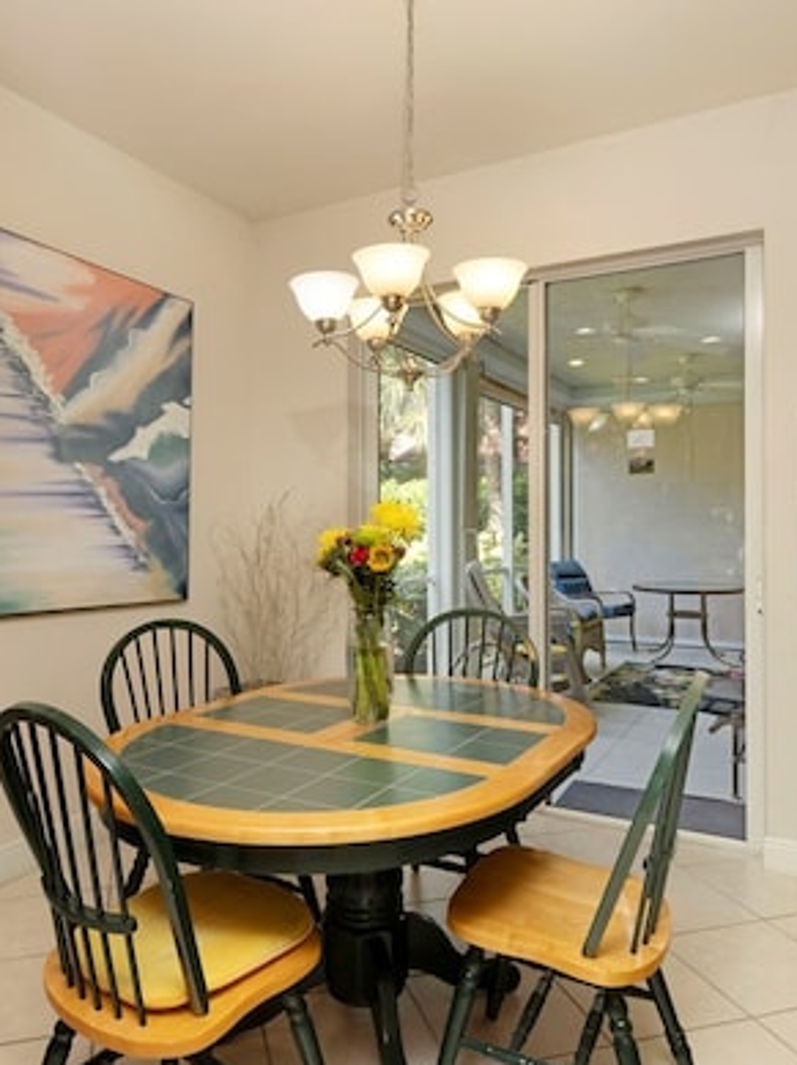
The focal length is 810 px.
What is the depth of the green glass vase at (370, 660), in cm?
215.0
